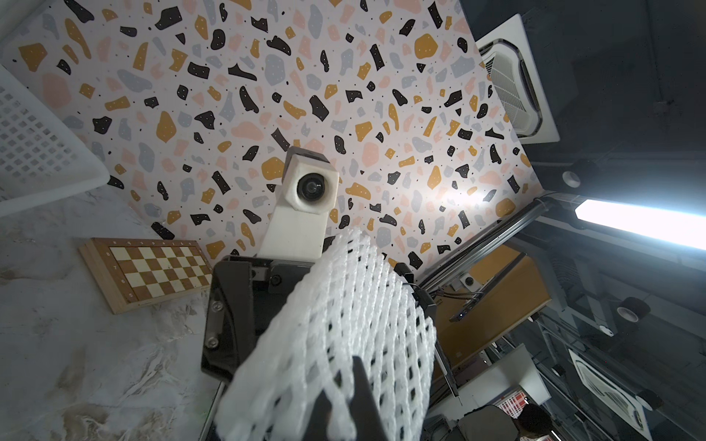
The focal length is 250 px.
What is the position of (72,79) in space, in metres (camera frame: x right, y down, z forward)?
(-0.574, -0.293, 0.516)

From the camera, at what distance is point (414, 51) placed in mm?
640

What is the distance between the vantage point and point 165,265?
1.614 ft

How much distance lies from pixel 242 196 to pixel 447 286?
0.64 meters

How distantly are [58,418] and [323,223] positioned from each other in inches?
14.69

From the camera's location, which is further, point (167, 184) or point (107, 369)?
point (167, 184)

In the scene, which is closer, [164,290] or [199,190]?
[164,290]

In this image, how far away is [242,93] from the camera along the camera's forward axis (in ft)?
1.92

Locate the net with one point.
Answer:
(344,324)

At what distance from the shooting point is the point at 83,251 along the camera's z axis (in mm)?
394

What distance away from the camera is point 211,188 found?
24.48 inches

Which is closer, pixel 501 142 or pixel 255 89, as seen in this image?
pixel 255 89

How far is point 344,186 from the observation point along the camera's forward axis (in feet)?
2.26

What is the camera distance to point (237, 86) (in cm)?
57.9

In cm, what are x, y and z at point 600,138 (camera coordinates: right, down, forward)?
(198.9, -67.6, 196.0)

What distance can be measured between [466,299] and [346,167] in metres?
0.47

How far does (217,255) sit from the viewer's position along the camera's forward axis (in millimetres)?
667

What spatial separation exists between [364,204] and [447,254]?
0.31 meters
